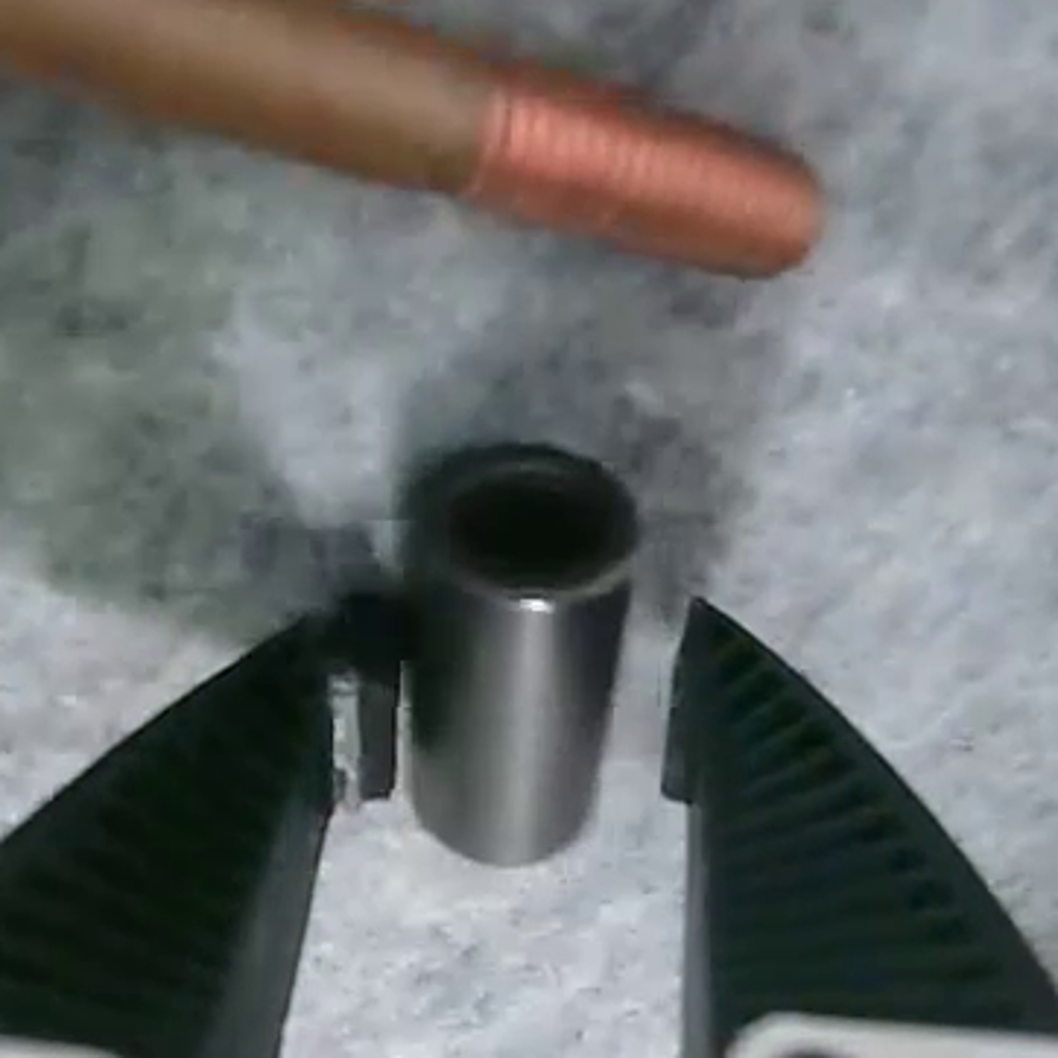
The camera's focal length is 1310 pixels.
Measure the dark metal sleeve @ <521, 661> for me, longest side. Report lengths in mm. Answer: Around 36 mm.
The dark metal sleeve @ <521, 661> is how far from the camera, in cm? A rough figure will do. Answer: Around 10 cm.
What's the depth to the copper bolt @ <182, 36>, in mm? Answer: Around 76 mm.
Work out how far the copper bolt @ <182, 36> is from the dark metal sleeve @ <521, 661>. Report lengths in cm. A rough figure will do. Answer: Around 5 cm.
